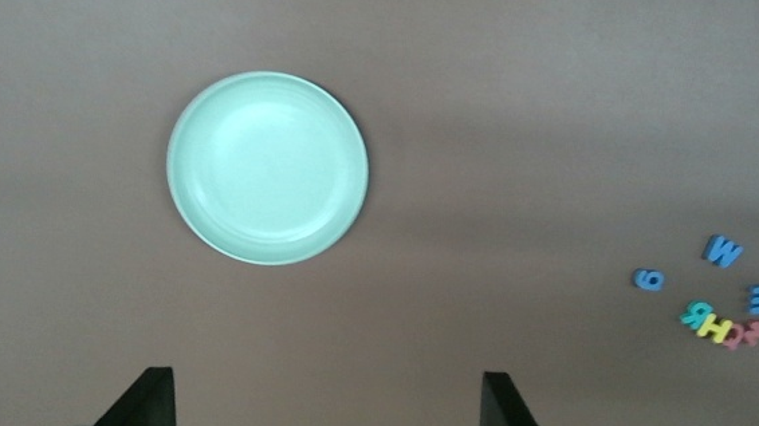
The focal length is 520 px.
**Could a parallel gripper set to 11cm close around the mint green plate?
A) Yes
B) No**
B) No

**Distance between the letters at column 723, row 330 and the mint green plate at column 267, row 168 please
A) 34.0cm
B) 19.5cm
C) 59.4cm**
C) 59.4cm

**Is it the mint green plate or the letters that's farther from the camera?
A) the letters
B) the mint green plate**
A) the letters

